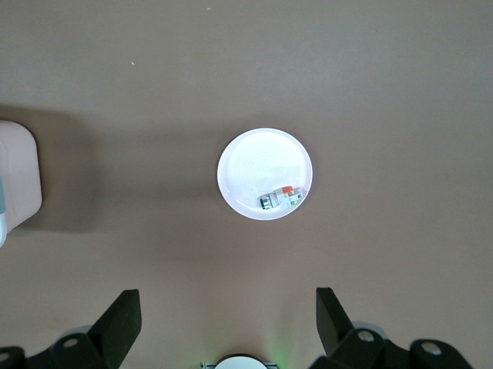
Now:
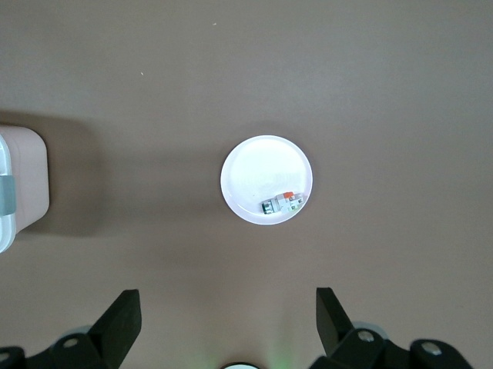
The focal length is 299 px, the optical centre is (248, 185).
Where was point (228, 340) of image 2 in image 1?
[227, 333]
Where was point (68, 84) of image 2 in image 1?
[55, 75]
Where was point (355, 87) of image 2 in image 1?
[358, 76]
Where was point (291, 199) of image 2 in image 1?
[290, 194]
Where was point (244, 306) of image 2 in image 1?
[243, 300]
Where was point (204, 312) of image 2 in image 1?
[203, 306]
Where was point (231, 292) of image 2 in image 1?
[230, 286]
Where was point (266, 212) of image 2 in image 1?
[264, 207]
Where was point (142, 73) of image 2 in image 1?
[132, 63]
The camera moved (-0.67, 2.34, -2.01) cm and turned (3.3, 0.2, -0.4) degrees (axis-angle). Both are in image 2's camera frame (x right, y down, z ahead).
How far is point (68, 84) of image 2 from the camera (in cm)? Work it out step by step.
In image 1: (55, 75)
Lens distortion: small
Without the rotation = (55, 75) rotated by (-3.3, -0.2, 0.4) degrees = (58, 93)
Parallax in x = 58 - 68 = -10 px
Pixels from centre = 58 - 248 = -190 px
Depth = (focal length * move right - pixels from centre * move ahead) / parallax = (299 * (-0.67) - (-190) * (-2.01)) / (-10) = (-200.33 - 381.9) / (-10) = -582.23 / (-10) = 58.2 cm
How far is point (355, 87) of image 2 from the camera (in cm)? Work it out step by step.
In image 1: (358, 76)
Lens distortion: small
Without the rotation = (358, 76) rotated by (-3.3, -0.2, 0.4) degrees = (355, 96)
Parallax in y = 96 - 87 = 9 px, too small to triangulate
Depth by eye ≈ 57.5 cm
